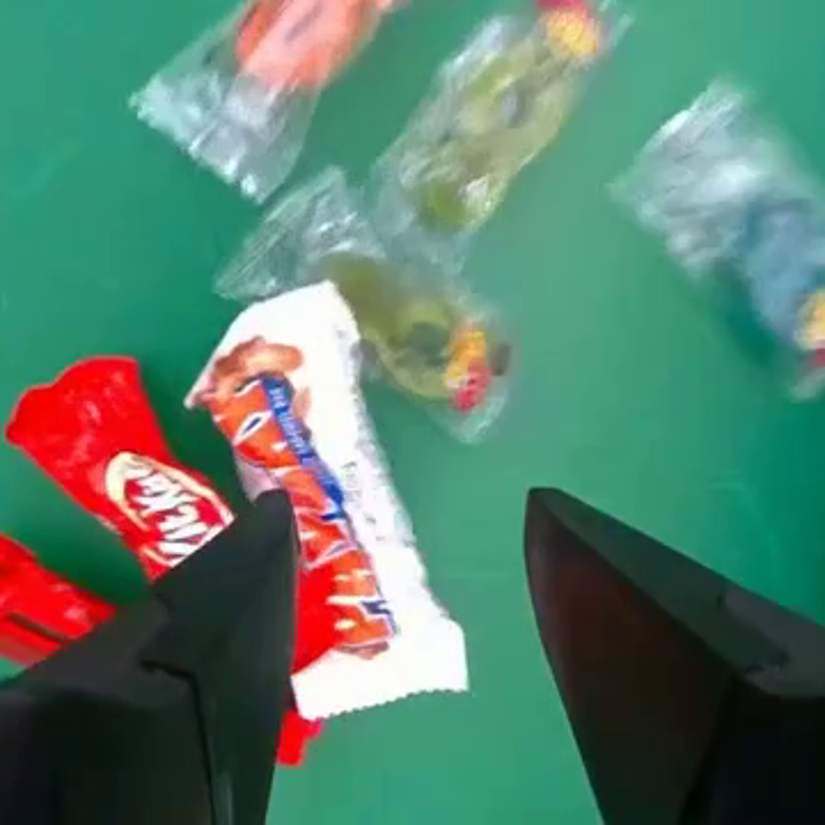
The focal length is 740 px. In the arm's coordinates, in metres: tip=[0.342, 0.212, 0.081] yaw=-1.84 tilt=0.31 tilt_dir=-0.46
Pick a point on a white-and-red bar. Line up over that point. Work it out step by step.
White-and-red bar: pixel (321, 493)
Where the gripper would land: (369, 481)
Offset right in the image ≈ -0.010 m
Offset up in the image ≈ -0.002 m
Image right, in the arm's axes = (cos(yaw), sin(yaw)) = (cos(-1.84), sin(-1.84)) = (-0.266, -0.964)
Image up, in the arm's axes = (-sin(yaw), cos(yaw)) = (0.964, -0.266)
Move = offset right × image right + offset up × image up = -0.010 × (-0.266, -0.964) + (-0.002) × (0.964, -0.266) = (0.001, 0.010) m
Goal = tip + move = (0.342, 0.212) + (0.001, 0.010) = (0.343, 0.222) m
Distance to move = √(0.001² + 0.010²) = 0.010 m
Lined up before the move (within 0.02 m)? 0.010 < 0.02, so yes
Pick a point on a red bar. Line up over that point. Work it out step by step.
Red bar: pixel (113, 470)
Where the gripper would land: (369, 481)
Offset right in the image ≈ -0.056 m
Offset up in the image ≈ 0.003 m
Image right, in the arm's axes = (cos(yaw), sin(yaw)) = (cos(-1.84), sin(-1.84)) = (-0.266, -0.964)
Image up, in the arm's axes = (-sin(yaw), cos(yaw)) = (0.964, -0.266)
Move = offset right × image right + offset up × image up = -0.056 × (-0.266, -0.964) + 0.003 × (0.964, -0.266) = (0.018, 0.053) m
Goal = tip + move = (0.342, 0.212) + (0.018, 0.053) = (0.360, 0.265) m
Distance to move = √(0.018² + 0.053²) = 0.056 m
Lined up before the move (within 0.02 m)? 0.056 ≥ 0.02, so no
